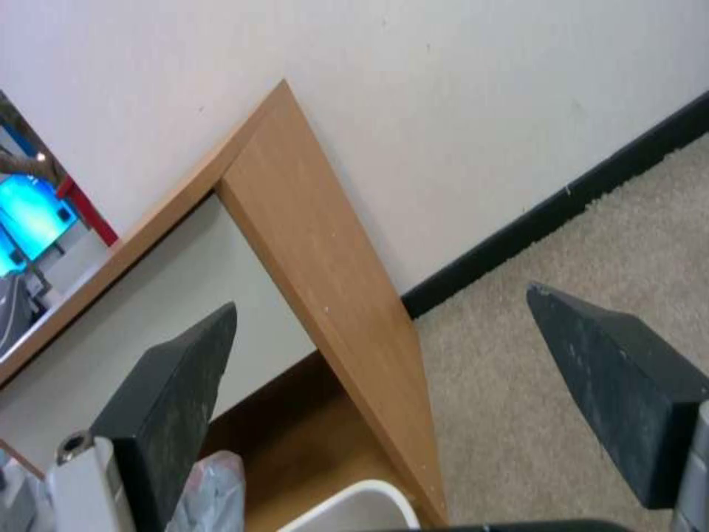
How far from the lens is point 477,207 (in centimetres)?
74.8

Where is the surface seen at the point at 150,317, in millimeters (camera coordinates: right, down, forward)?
(-205, 37, 361)

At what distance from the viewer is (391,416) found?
0.45 meters

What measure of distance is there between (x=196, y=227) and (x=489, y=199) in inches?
23.55

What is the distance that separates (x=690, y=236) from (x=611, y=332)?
2.173 ft

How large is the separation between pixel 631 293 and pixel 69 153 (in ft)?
3.27

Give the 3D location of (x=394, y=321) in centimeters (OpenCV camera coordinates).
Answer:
(7.1, 7.0, 63.6)

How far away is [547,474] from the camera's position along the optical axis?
1.536ft

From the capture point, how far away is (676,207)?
0.60 metres

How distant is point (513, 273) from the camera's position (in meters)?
0.72

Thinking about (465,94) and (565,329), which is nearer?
(565,329)

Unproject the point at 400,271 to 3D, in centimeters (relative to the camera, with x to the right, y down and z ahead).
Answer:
(10.2, 0.5, 79.7)

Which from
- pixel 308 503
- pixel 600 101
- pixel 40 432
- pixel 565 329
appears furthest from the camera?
pixel 600 101

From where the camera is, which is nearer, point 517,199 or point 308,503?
point 308,503

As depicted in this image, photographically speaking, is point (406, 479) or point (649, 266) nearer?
point (406, 479)

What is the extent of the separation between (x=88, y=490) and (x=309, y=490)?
546 millimetres

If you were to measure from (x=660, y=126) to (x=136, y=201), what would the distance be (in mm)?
1030

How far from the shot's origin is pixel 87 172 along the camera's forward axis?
2.262 feet

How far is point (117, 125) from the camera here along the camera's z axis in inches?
25.94

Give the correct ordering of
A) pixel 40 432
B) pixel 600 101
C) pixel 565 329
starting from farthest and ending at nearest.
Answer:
1. pixel 600 101
2. pixel 40 432
3. pixel 565 329

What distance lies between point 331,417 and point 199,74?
507mm

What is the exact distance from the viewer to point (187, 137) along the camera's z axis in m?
0.67

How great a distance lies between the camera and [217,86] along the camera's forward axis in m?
0.64
